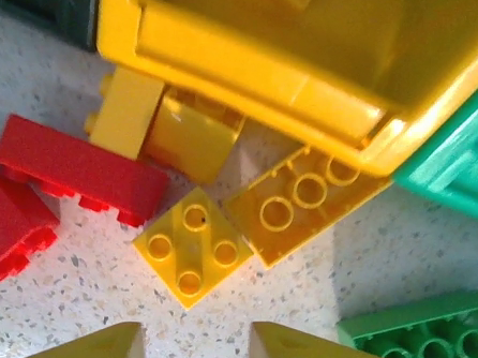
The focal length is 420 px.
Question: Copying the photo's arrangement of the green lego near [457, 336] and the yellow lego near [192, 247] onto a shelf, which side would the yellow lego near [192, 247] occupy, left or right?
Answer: left

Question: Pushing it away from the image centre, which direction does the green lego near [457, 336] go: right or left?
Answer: right

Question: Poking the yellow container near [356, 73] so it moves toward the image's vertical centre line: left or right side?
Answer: right

